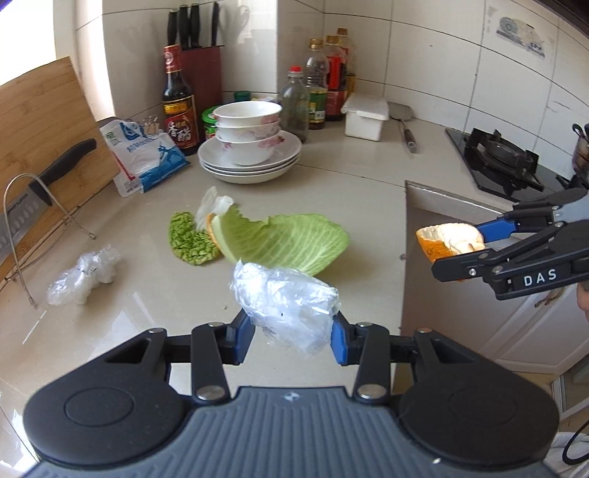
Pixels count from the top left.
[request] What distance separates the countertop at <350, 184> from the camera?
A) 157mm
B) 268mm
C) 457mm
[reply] C
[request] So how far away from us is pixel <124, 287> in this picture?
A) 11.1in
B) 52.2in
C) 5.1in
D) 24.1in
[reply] A
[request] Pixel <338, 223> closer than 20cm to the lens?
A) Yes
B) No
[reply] B
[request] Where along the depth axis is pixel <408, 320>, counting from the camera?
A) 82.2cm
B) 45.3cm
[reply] A
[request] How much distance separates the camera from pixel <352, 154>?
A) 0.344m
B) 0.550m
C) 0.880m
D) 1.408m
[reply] B
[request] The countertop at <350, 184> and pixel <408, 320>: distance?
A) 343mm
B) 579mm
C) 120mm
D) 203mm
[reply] B
